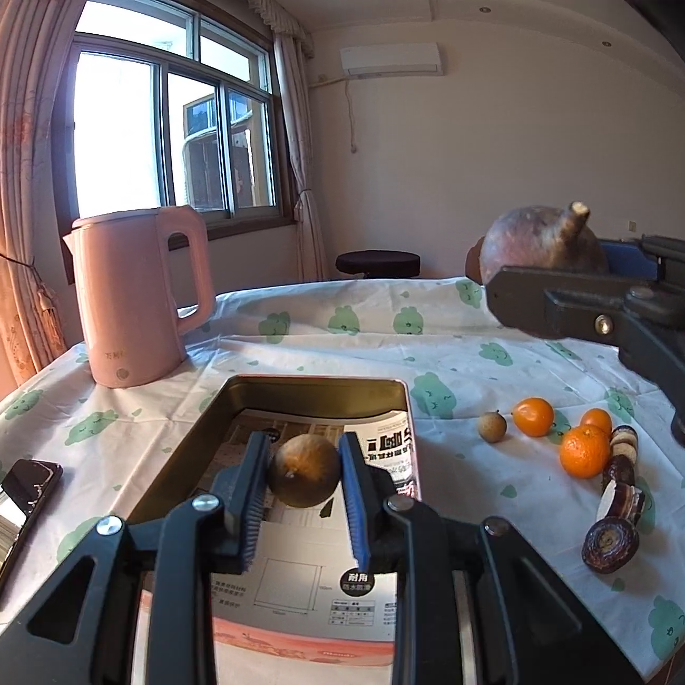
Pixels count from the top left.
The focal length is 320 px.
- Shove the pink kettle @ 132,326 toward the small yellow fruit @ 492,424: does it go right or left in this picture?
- right
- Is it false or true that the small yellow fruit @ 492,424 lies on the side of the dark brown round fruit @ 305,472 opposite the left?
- true
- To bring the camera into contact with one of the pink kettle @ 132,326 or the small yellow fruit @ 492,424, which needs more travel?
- the pink kettle
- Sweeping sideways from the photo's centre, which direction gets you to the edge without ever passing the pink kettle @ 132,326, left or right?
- right
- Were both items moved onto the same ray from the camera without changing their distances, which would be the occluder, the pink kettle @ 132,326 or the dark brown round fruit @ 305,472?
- the dark brown round fruit
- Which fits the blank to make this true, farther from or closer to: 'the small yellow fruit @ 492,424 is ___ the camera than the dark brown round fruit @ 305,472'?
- farther from
